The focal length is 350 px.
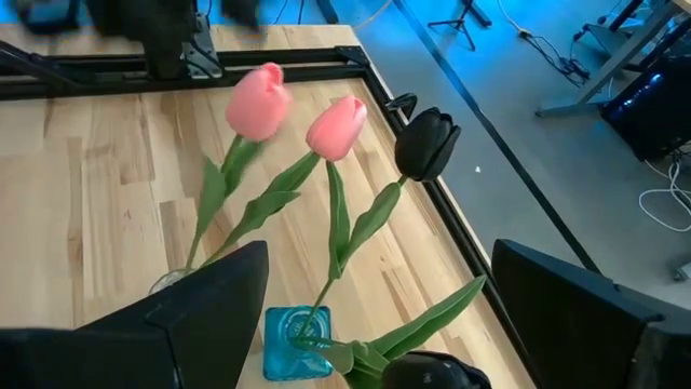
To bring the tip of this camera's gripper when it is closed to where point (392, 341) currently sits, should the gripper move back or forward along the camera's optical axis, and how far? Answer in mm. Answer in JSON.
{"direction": "forward", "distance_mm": 119}

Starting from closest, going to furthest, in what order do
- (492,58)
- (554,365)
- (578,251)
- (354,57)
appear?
(554,365) → (354,57) → (578,251) → (492,58)

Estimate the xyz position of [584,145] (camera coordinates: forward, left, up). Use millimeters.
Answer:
(2292, -1532, 326)

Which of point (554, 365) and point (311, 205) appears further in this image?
point (311, 205)

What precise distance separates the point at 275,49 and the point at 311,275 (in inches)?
18.90

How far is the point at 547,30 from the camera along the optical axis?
3075mm

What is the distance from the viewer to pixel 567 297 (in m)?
0.075

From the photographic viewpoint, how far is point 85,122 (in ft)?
1.697

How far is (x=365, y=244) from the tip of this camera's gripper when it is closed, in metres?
0.414

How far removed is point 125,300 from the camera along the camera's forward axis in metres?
0.401

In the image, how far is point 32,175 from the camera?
1.490 ft

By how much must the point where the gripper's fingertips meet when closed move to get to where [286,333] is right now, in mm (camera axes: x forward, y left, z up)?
(213, 71, -109)

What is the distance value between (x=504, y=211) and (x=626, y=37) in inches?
101.05

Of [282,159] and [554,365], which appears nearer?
[554,365]

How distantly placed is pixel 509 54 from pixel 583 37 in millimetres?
1024

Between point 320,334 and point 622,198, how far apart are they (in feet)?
7.917

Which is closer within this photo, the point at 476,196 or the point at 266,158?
the point at 266,158

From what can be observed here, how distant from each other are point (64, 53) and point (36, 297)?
414 millimetres

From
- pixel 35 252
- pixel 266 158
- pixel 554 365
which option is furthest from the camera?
pixel 266 158

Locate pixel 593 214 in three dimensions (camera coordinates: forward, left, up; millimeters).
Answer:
(1947, -1350, -110)

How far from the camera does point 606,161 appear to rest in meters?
2.245

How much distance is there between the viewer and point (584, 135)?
7.702 feet

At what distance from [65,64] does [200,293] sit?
66.6cm

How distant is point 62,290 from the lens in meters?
0.390

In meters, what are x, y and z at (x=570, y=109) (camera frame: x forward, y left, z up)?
(2.422, -1.520, 0.593)

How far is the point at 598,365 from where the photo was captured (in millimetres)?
67

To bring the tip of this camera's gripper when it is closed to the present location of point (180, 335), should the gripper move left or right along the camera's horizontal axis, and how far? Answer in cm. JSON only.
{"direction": "left", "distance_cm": 4.1}
